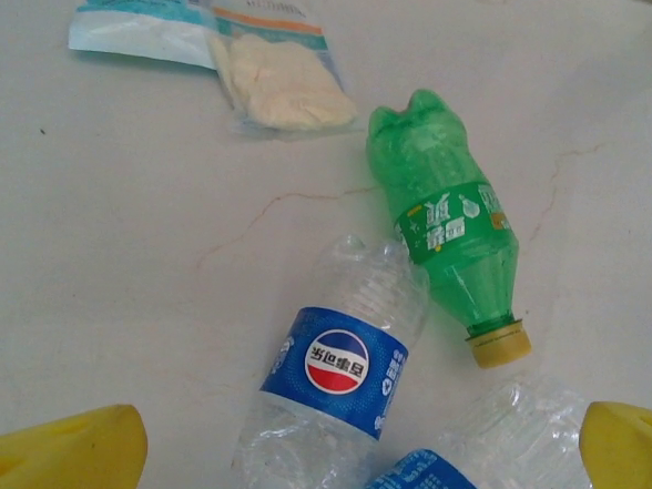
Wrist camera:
When adding a border on one side to centre the packet at pixel (144, 26), which side is left without a border, left or right?
(1) left
(2) right
-> 2
If this photo were turned upside down, which would then appear higher in it: the green bottle at pixel (454, 236) or the packet at pixel (144, 26)?
(1) the packet
(2) the green bottle
-> 2
For someone opposite the camera, to bring the packet at pixel (144, 26) closer to the green bottle at pixel (454, 236), should I say move it to your right or left?
(1) left
(2) right
-> 1
Turn the image a quarter turn counterclockwise. Which of the packet at pixel (144, 26) or the green bottle at pixel (454, 236) would then be further left?
(1) the green bottle
(2) the packet
-> 2
